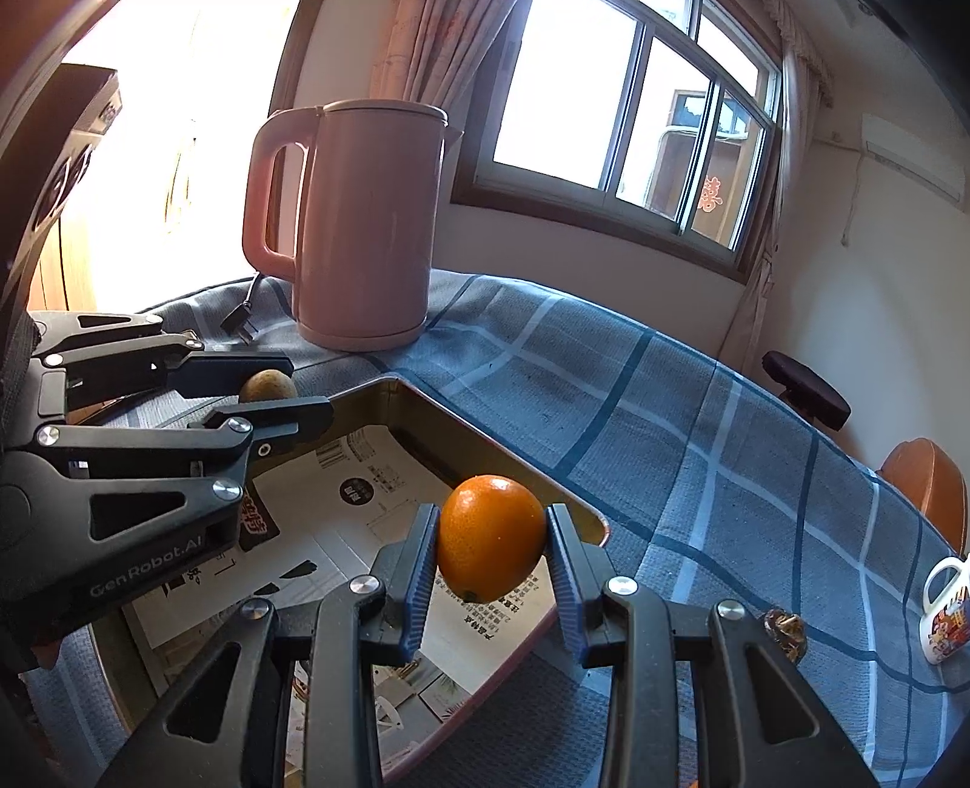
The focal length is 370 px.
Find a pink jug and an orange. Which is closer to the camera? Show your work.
Pink jug: at (358, 272), depth ≈ 29.0 cm
Orange: at (493, 524), depth ≈ 10.0 cm
Depths: 10.0 < 29.0
Answer: orange
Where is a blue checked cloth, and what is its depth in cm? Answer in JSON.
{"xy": [722, 496], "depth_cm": 23.7}
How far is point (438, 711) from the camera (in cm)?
11.0
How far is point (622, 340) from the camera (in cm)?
33.9
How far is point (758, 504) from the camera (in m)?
0.24
